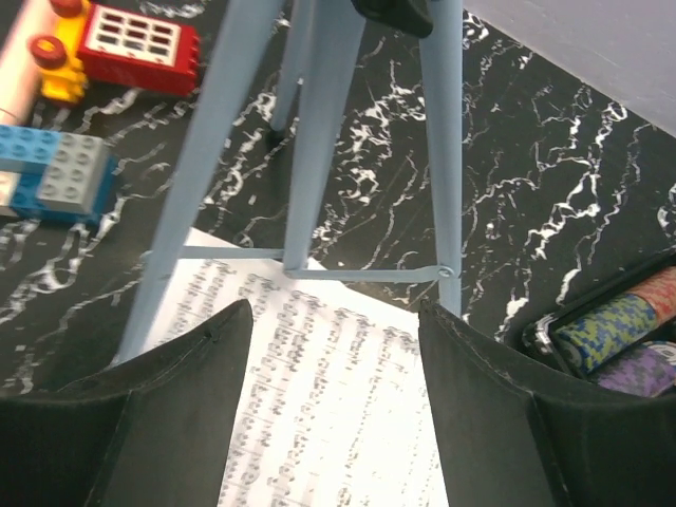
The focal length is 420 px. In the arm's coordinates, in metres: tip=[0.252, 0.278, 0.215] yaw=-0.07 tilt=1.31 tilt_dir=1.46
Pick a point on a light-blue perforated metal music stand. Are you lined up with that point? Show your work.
Light-blue perforated metal music stand: at (240, 53)
Spot straight below the gripper: (298, 390)
Offset right in the picture ≈ -0.038 m
Offset up in the picture ≈ 0.069 m
Picture right, in the arm's axes = (cos(yaw), sin(yaw)) = (cos(-0.07), sin(-0.07)) = (0.998, -0.070)
Picture up, in the arm's axes = (-sin(yaw), cos(yaw)) = (0.070, 0.998)
Move = offset right × picture right + offset up × picture up = -0.038 × (0.998, -0.070) + 0.069 × (0.070, 0.998) = (-0.033, 0.072) m
New position = tip + move = (0.252, 0.278) + (-0.033, 0.072) = (0.219, 0.350) m
Length of the move = √((-0.033)² + 0.072²) = 0.079 m
Lined up (within 0.02 m)? 0.079 ≥ 0.02, so no
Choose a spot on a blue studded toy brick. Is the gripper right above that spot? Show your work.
Blue studded toy brick: at (26, 148)
Spot straight below the gripper: (298, 390)
Offset right in the picture ≈ -0.228 m
Offset up in the picture ≈ 0.172 m
Picture right, in the arm's axes = (cos(yaw), sin(yaw)) = (cos(-0.07), sin(-0.07)) = (0.998, -0.070)
Picture up, in the arm's axes = (-sin(yaw), cos(yaw)) = (0.070, 0.998)
Move = offset right × picture right + offset up × picture up = -0.228 × (0.998, -0.070) + 0.172 × (0.070, 0.998) = (-0.216, 0.188) m
New position = tip + move = (0.252, 0.278) + (-0.216, 0.188) = (0.036, 0.466) m
Length of the move = √((-0.216)² + 0.188²) = 0.286 m
Lined up (within 0.02 m)? 0.286 ≥ 0.02, so no
